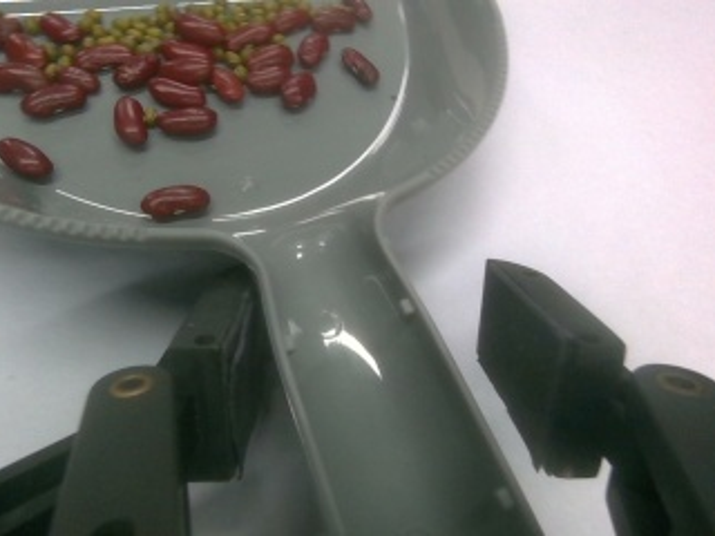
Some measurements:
Operator: What is the direct line distance between the point at (240, 434) and the dustpan @ (224, 135) (cm)? Leave out the unit.
Robot: 9.4
Operator: How far from the point at (121, 383) is the point at (637, 56) (cm)? Leave out the unit.
Robot: 22.7
Operator: ok so the dustpan @ (224, 135) and the point at (240, 434), which one is further away from the camera in this shot
Robot: dustpan @ (224, 135)
Operator: Between the point at (637, 56) and the point at (112, 186), which is nearer the lens?
Robot: point at (112, 186)
Operator: From where this photo was taken, how far away is the point at (121, 383) (cm)? Leave out the unit.
Robot: 6.3
Operator: Please determine how far apart the point at (678, 186) and the point at (115, 271) are. (Unit: cm) Leave out the unit.
Robot: 18.2
